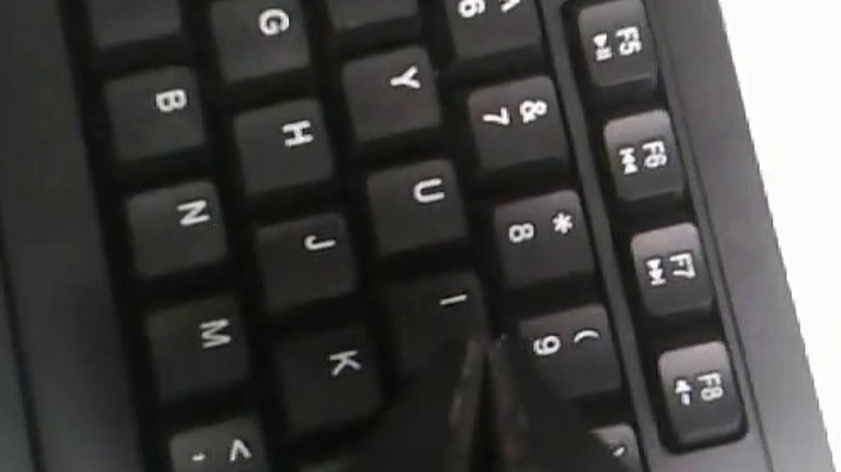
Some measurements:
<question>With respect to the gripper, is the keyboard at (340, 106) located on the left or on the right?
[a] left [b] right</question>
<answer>[a]</answer>
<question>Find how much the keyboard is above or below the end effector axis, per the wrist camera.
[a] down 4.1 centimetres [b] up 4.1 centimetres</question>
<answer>[b]</answer>
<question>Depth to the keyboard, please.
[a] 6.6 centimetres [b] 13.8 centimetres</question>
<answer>[b]</answer>
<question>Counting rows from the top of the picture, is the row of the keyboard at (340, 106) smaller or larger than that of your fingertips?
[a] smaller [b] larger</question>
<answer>[a]</answer>
